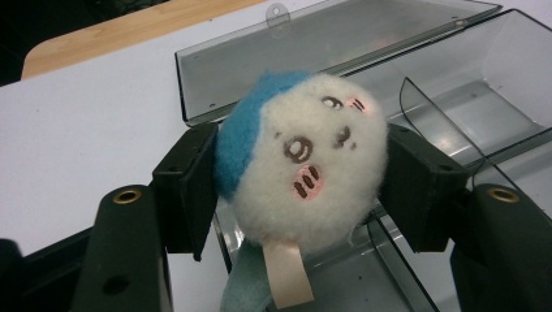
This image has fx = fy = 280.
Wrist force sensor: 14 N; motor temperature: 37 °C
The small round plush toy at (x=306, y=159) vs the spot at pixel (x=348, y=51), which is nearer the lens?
small round plush toy at (x=306, y=159)
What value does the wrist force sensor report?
The wrist force sensor reports 14 N.
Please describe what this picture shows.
A white and blue plush toy with an embroidered face is positioned between the black jaws of a gripper, above a transparent compartmented container on a white surface.
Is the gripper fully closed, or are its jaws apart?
Jaws apart, around an object
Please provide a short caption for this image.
Gripper holding a plush toy
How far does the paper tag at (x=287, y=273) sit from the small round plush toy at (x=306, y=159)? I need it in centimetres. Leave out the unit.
3.1
